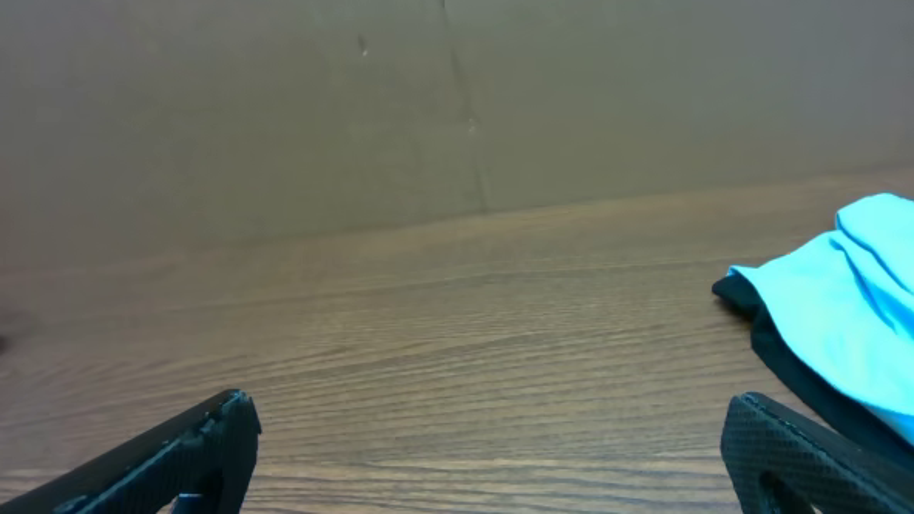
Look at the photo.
Operator: Which side of the frame should the black garment at (842, 412) be slid toward to align with the gripper?
1. right 2. left
Robot: 2
Operator: Judging by the photo, is the blue fabric at (876, 295) left of the gripper fingertips or right of them?
1. left 2. right
Robot: 2
Operator: As seen in the frame, should the black garment at (842, 412) be carried up or down to reach the blue fabric at (876, 295)?
1. up 2. down
Robot: 1
